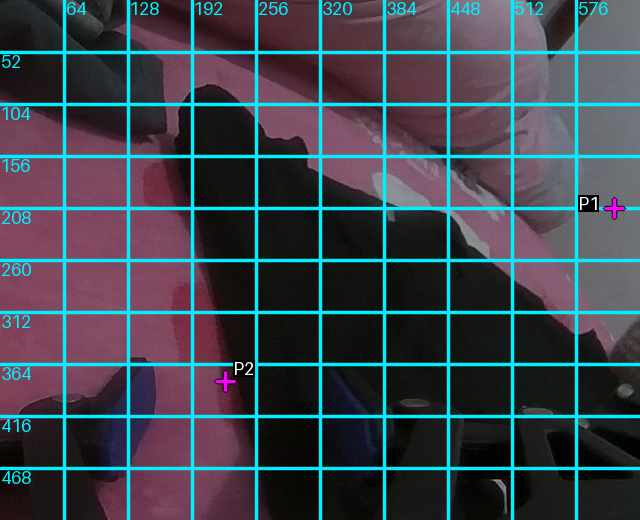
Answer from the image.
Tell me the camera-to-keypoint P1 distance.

65.4 inches

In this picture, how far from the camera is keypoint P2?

7.0 inches

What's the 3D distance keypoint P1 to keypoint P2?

71.2 inches

